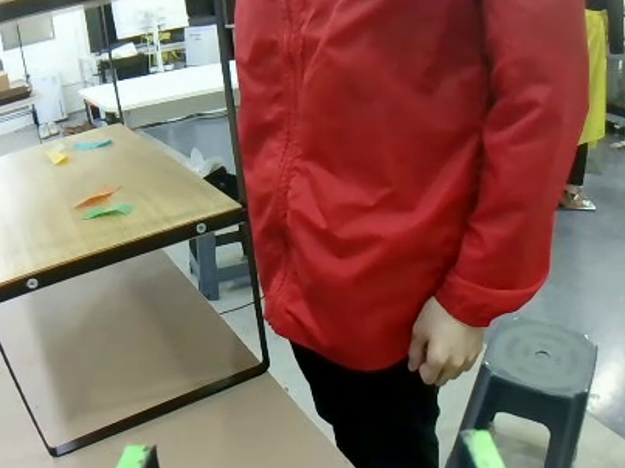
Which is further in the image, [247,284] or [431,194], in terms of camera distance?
[247,284]

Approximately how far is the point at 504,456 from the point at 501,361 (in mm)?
353

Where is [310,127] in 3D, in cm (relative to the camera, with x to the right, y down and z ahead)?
(-0.1, -11.3, 58.5)

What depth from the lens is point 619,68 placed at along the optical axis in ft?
13.730

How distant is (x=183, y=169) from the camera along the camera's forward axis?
1.693ft

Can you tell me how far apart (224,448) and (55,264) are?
192 millimetres

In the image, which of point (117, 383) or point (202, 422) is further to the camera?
point (117, 383)

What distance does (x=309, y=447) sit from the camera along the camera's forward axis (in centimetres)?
40.8

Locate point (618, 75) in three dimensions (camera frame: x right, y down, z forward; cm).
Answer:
(264.6, -143.4, 422.9)

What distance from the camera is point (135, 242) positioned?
1.263ft

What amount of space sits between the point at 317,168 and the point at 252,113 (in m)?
0.145

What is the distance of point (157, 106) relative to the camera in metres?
1.728

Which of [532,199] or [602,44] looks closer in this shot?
[532,199]

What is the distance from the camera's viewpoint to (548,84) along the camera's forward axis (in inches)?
17.56

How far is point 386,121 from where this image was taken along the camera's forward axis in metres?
0.533

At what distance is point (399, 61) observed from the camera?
50.9 cm

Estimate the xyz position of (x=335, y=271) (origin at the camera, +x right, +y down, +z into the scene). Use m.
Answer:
(0.025, 0.041, 0.601)

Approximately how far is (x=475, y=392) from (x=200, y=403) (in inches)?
35.46

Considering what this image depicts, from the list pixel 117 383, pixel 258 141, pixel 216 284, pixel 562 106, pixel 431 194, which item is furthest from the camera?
pixel 216 284

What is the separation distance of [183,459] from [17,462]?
14.8 cm

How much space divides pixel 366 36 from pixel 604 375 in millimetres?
1557

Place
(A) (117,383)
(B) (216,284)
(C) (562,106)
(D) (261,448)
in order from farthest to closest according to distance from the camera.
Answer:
(B) (216,284), (A) (117,383), (C) (562,106), (D) (261,448)

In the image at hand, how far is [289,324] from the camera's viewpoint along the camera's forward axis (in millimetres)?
698
